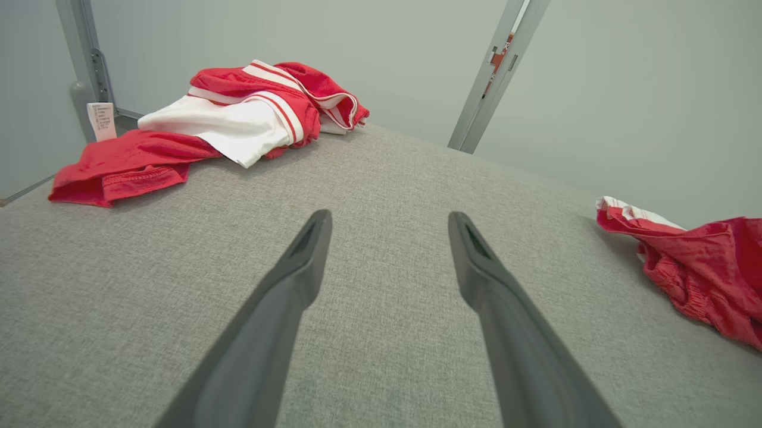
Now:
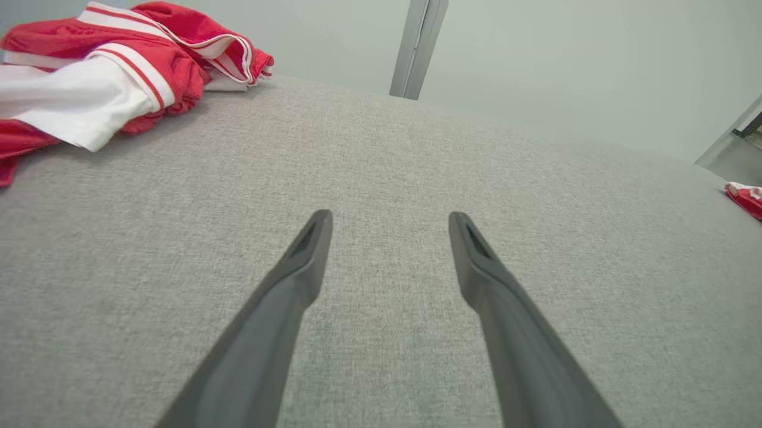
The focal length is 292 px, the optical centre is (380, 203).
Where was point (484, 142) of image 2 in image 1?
[538, 202]
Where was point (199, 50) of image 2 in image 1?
[320, 102]
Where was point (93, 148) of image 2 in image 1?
[247, 166]
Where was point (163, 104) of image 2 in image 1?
[295, 140]
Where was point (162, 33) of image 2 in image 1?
[298, 87]
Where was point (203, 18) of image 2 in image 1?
[326, 78]
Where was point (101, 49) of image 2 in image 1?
[259, 95]
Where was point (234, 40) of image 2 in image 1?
[346, 97]
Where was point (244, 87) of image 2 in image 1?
[344, 131]
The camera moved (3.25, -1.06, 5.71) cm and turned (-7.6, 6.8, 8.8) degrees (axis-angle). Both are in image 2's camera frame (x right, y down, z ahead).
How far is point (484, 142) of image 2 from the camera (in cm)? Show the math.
In image 1: (538, 202)
Lens distortion: small
Corrected for the turn = (538, 202) rotated by (7.6, -6.8, -8.8) degrees = (493, 144)
Shift in x = 493 − 484 = 9 px, too small to triangulate
Estimated depth ≈ 33.3 cm
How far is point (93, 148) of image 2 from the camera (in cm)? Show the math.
In image 1: (247, 166)
Lens distortion: too large to triangulate
Estimated depth ≈ 18.4 cm
